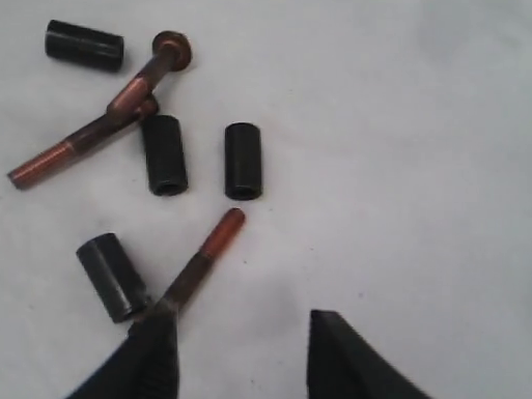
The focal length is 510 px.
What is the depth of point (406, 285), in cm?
25.4
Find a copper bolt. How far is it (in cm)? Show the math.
Position in the image: (62, 154)
Endpoints: (14, 184), (154, 98)
Apparent size = sqrt((154 - 14)^2 + (184 - 98)^2) = 164 px
Real size: about 7.5 cm
Distance from the camera = focal length * real size / apparent size = 510 * 7.5 / 164 = 23.3 cm
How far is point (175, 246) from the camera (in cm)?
23.8
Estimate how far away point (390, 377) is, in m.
0.086
